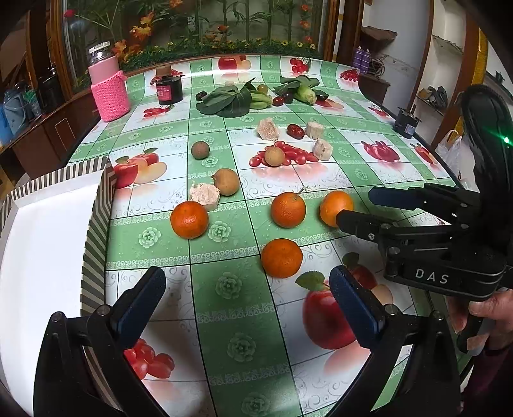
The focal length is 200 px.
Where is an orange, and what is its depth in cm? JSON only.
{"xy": [282, 255], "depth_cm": 13.4}
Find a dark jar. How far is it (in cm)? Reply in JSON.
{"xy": [170, 93], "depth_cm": 34.0}
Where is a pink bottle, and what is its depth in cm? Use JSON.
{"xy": [107, 80], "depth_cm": 25.6}
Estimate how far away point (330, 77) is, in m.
0.48
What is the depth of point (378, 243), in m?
0.11
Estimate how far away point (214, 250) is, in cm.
16.2
